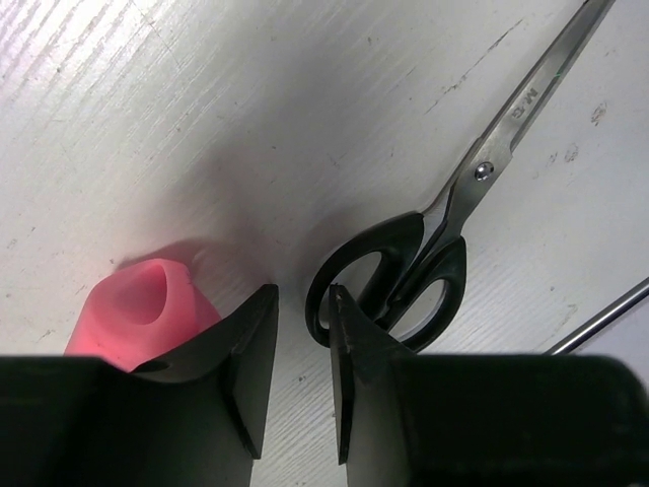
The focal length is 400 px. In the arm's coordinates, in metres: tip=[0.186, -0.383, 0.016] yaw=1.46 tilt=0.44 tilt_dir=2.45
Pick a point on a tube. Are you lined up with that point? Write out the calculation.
Tube: at (142, 317)
Where the gripper would land: (300, 287)
Error right in the image ≈ -0.053 m
Error up in the image ≈ 0.008 m (measured parallel to the ground, though from here the point appears below the landing spot)
Image right, in the arm's axes = (cos(yaw), sin(yaw)) = (cos(1.46), sin(1.46)) = (0.111, 0.994)
Image up, in the arm's axes = (-sin(yaw), cos(yaw)) = (-0.994, 0.111)
Move = error right × image right + error up × image up = -0.053 × (0.111, 0.994) + 0.008 × (-0.994, 0.111) = (-0.014, -0.052) m
New position = tip + move = (0.186, -0.383) + (-0.014, -0.052) = (0.172, -0.435) m
Length of the move = √((-0.014)² + (-0.052)²) = 0.054 m
Lined up (within 0.02 m)? 0.054 ≥ 0.02, so no
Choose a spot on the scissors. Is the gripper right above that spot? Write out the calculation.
Scissors: at (446, 228)
Where the gripper would land: (300, 287)
Error right in the image ≈ 0.055 m
Error up in the image ≈ 0.021 m
Image right, in the arm's axes = (cos(yaw), sin(yaw)) = (cos(1.46), sin(1.46)) = (0.111, 0.994)
Image up, in the arm's axes = (-sin(yaw), cos(yaw)) = (-0.994, 0.111)
Move = error right × image right + error up × image up = 0.055 × (0.111, 0.994) + 0.021 × (-0.994, 0.111) = (-0.015, 0.057) m
New position = tip + move = (0.186, -0.383) + (-0.015, 0.057) = (0.171, -0.326) m
Length of the move = √((-0.015)² + 0.057²) = 0.059 m
Lined up (within 0.02 m)? 0.059 ≥ 0.02, so no
